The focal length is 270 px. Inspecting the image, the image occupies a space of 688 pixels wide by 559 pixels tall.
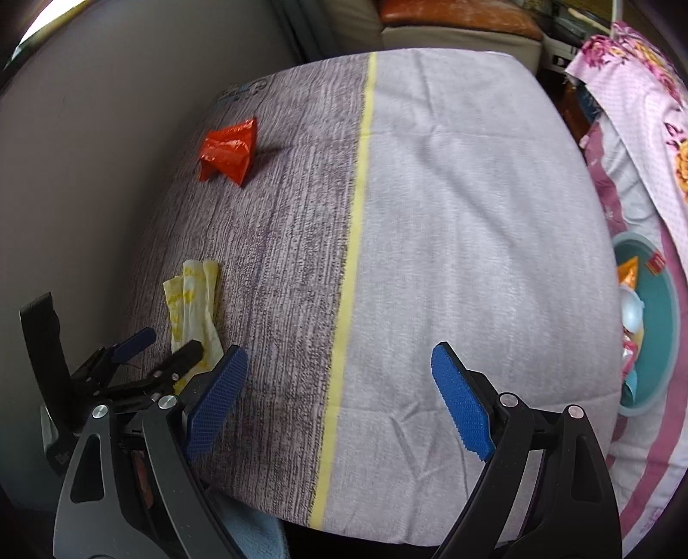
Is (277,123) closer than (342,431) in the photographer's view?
No

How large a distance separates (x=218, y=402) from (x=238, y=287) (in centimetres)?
17.0

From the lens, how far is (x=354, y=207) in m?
0.228

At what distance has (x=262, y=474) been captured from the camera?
17.6 cm

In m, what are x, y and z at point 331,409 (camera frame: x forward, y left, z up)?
(0.181, 0.006, -0.099)

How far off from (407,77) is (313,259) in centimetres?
28.1

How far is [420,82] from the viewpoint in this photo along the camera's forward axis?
0.857 feet

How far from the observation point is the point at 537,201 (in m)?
0.182

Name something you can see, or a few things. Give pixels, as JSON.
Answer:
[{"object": "teal bin", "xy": [658, 327]}]

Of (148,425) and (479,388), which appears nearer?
(148,425)

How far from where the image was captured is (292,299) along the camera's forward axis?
0.714 ft

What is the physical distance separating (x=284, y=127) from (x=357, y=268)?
0.723 feet

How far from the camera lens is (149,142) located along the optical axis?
37.3 cm

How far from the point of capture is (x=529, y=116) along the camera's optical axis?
0.683 ft

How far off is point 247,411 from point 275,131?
1.045 ft

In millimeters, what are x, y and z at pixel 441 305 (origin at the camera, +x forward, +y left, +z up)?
(184, -74, -20)

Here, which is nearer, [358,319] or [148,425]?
[148,425]

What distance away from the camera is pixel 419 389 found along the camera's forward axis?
0.169 metres
